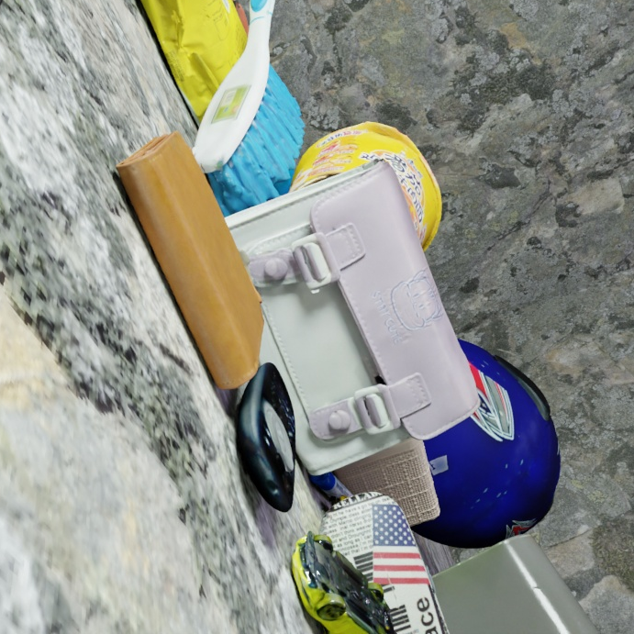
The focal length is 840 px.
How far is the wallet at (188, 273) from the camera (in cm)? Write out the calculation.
Endpoints: (144, 144), (252, 378)
Actual size ≈ 14.6 cm
Size in pixels = √((252 − 144)² + (378 − 144)²) = 258 px
Distance = focal length × actual size ÷ size in pixels = 840 × 14.6 ÷ 258 = 47.5 cm
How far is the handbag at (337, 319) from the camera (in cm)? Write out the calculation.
Endpoints: (299, 189), (395, 445)
Actual size ≈ 20.1 cm
Size in pixels = √((395 − 299)² + (445 − 189)²) = 273 px
Distance = focal length × actual size ÷ size in pixels = 840 × 20.1 ÷ 273 = 61.8 cm
